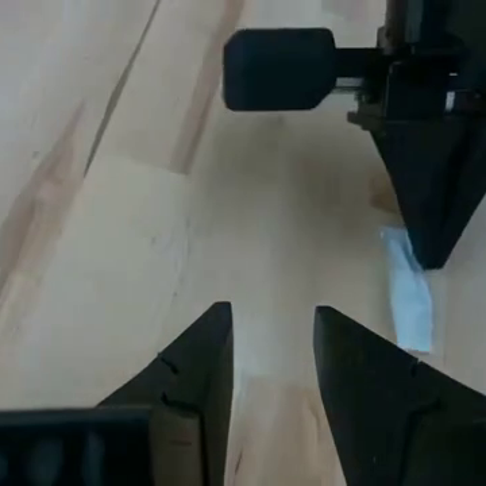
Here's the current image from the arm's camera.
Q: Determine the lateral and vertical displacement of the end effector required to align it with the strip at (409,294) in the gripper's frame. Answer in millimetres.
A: right 68 / down 34
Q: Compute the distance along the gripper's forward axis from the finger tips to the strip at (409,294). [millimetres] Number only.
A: 85
